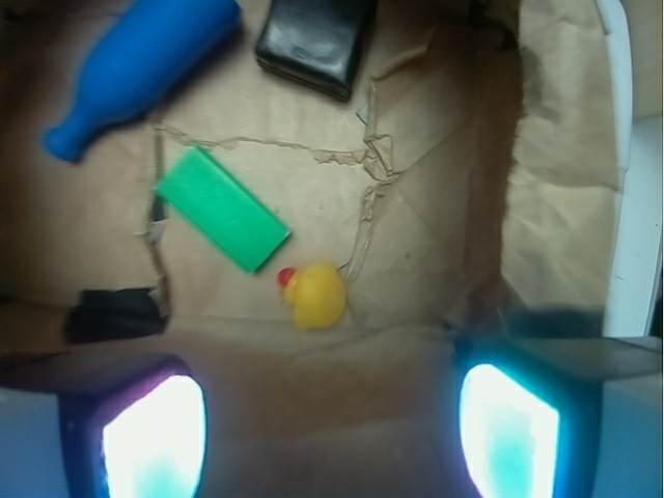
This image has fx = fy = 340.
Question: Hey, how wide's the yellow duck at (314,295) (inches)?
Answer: Looks like 1 inch.

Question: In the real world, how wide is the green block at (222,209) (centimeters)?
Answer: 3 centimeters

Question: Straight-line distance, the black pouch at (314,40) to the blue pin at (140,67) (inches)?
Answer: Somewhere around 3 inches.

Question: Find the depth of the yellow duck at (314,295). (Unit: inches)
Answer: It's about 6 inches away.

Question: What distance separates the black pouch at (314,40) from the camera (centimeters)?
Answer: Roughly 14 centimeters from the viewpoint.

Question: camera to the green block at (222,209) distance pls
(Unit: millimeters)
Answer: Looks like 162 millimeters.

